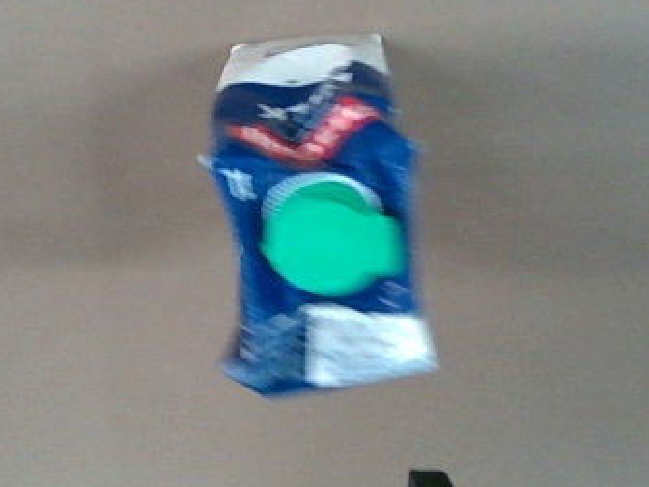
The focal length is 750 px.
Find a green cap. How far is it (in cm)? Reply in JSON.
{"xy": [327, 242], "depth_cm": 20.8}
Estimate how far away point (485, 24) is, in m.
0.368
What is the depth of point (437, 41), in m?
0.373
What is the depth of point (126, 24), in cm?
37.7
